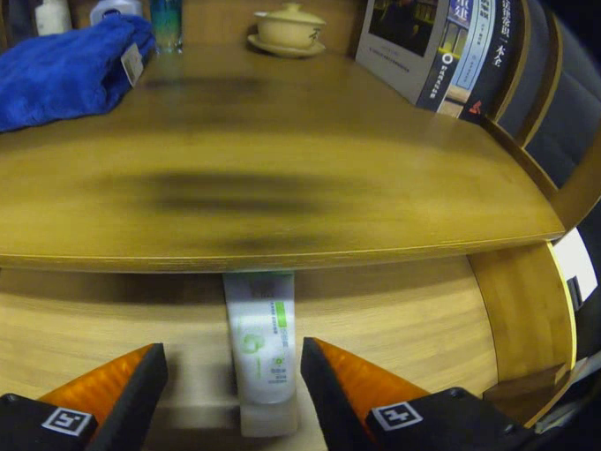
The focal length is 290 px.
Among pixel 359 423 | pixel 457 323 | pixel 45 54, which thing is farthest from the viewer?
pixel 457 323

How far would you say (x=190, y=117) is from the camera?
0.163 meters

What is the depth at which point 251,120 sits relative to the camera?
17.1cm

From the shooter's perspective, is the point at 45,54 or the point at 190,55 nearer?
the point at 45,54

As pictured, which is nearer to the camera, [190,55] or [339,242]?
[339,242]

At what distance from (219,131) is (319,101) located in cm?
9.7

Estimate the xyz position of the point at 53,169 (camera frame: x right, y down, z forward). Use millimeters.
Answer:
(-132, -38, 113)

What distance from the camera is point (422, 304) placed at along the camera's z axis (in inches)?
10.03

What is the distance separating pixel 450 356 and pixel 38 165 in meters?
0.370

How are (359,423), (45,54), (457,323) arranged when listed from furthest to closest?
(457,323) > (45,54) > (359,423)

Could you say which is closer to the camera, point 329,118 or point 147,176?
point 147,176

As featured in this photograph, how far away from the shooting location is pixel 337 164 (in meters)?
0.155

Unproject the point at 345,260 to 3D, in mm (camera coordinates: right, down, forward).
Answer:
(19, 17, 121)

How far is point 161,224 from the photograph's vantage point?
0.350 feet

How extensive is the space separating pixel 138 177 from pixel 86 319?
15.3 cm

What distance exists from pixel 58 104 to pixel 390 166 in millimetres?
221

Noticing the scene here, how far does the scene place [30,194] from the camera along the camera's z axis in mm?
99

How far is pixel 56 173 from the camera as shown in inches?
4.39

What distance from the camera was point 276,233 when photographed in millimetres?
116

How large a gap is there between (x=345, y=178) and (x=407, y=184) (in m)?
0.040

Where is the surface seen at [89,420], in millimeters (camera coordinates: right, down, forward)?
(-55, 65, 46)

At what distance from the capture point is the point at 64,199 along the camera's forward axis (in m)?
0.102

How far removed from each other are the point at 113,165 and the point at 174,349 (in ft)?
0.499
